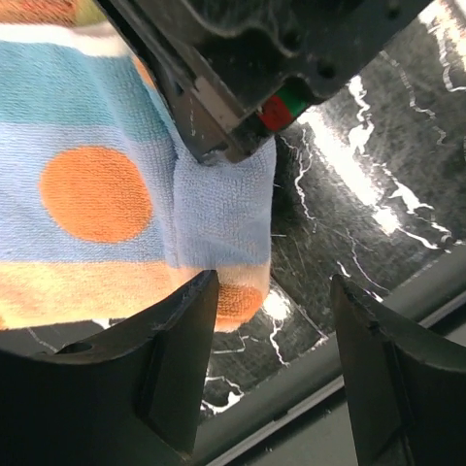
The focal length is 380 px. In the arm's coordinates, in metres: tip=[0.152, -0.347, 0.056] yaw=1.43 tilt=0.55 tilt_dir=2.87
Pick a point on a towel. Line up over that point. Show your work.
Towel: at (95, 214)
Going straight down, the gripper lands at: (271, 270)
Error right in the image ≈ -0.077 m
Error up in the image ≈ 0.021 m
Image right, in the arm's axes = (cos(yaw), sin(yaw)) = (cos(1.43), sin(1.43)) = (0.140, 0.990)
Image up, in the arm's axes = (-sin(yaw), cos(yaw)) = (-0.990, 0.140)
Move = error right × image right + error up × image up = -0.077 × (0.140, 0.990) + 0.021 × (-0.990, 0.140) = (-0.032, -0.073) m
New position = tip + move = (0.152, -0.347) + (-0.032, -0.073) = (0.120, -0.420) m
Distance to move = √((-0.032)² + (-0.073)²) = 0.080 m
Lined up before moving (within 0.02 m)? 0.080 ≥ 0.02, so no
